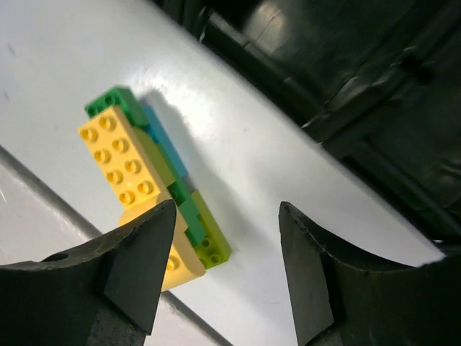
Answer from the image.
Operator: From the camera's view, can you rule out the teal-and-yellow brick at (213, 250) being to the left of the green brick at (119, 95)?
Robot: yes
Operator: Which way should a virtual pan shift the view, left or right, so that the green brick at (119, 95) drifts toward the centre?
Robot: left
